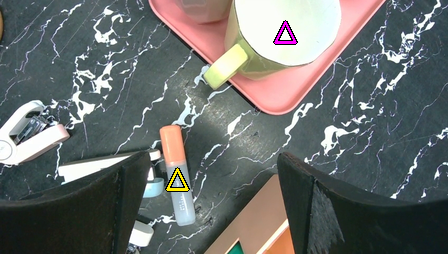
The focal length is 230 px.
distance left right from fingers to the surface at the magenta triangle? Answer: Right 5.4 cm.
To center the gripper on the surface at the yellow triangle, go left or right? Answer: Left.
